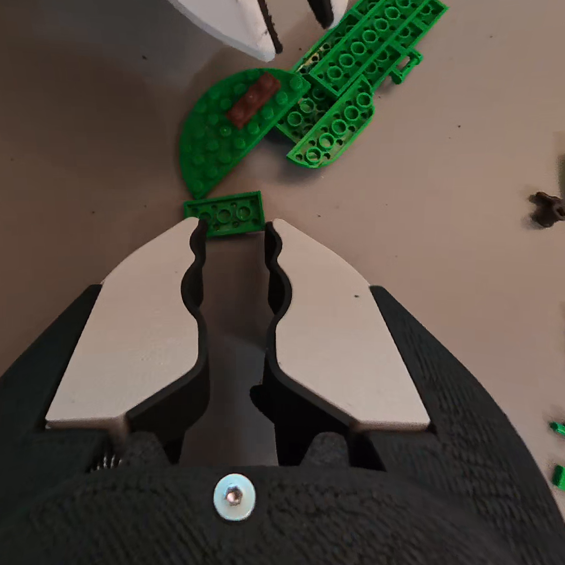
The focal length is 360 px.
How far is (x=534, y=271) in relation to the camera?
0.563 feet

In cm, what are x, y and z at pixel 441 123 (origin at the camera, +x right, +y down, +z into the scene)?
(7.1, -7.3, 16.9)

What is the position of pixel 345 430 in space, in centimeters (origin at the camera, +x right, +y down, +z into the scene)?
(1.0, 2.5, 6.8)

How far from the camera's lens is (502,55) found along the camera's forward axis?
0.177m

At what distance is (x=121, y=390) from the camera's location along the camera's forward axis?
0.068 metres

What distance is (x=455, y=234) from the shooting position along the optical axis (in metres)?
0.167

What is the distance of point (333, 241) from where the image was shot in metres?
0.157

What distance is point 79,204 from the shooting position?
13.8 centimetres

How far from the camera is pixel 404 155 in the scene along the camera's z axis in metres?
0.165

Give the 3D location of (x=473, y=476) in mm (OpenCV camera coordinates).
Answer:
(29, 29, 64)

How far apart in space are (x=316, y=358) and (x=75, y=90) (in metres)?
0.151

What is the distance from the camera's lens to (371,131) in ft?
0.534

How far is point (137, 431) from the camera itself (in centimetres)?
6.5
